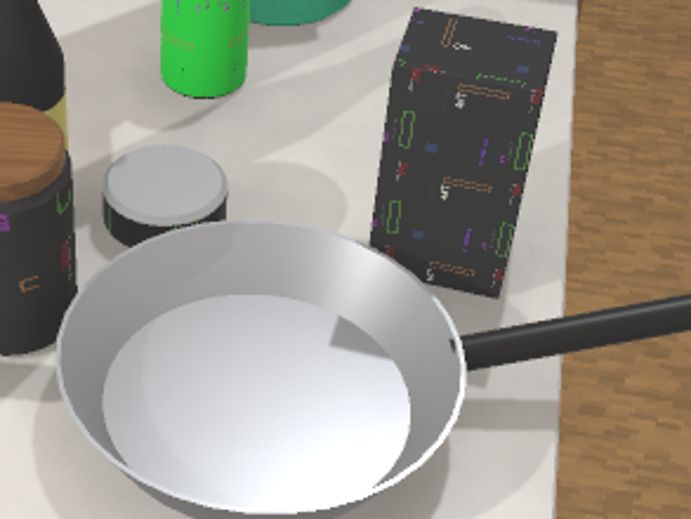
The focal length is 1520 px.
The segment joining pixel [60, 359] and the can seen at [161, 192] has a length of 18 cm.
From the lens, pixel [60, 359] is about 88 cm away.
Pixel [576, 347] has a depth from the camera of 92 cm.
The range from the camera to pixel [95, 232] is 103 cm.
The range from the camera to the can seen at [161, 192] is 101 cm.
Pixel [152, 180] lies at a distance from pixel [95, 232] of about 5 cm.
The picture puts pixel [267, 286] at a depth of 99 cm.
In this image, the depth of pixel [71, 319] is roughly 91 cm.
